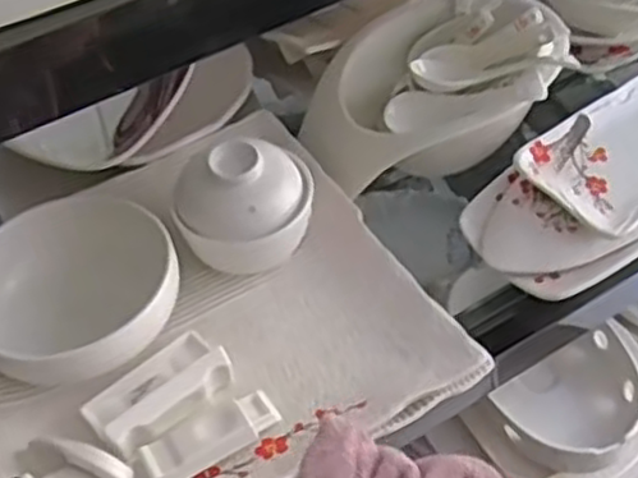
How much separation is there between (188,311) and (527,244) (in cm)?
28.2

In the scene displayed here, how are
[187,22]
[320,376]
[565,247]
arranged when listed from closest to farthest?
[320,376] → [565,247] → [187,22]

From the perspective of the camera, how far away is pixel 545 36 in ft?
2.367

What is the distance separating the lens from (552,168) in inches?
28.57

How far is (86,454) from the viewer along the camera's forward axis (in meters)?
0.555

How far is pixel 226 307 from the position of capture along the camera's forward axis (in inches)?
26.71

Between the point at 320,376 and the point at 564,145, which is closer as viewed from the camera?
the point at 320,376

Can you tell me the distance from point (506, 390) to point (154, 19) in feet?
3.780

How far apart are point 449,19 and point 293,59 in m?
0.155

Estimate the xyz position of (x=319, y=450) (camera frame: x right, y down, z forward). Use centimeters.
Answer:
(0.0, 8.1, 32.7)

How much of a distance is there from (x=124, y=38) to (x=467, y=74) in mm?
1095

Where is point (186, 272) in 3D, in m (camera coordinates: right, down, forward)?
(-0.105, 0.027, 0.683)

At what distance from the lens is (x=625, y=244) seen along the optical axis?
0.683 metres

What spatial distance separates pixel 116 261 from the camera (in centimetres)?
67.8

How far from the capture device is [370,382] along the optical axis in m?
0.612

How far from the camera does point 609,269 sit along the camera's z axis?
0.685 m

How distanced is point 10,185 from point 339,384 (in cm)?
35.4

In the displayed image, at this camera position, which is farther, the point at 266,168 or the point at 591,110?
the point at 591,110

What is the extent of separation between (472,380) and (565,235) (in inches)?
6.75

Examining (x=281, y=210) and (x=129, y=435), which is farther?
(x=281, y=210)

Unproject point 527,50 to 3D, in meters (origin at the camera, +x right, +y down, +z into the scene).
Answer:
(0.183, -0.166, 0.748)

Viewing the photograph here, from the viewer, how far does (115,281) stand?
2.229ft

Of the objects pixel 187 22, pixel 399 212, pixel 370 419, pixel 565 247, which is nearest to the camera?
pixel 370 419
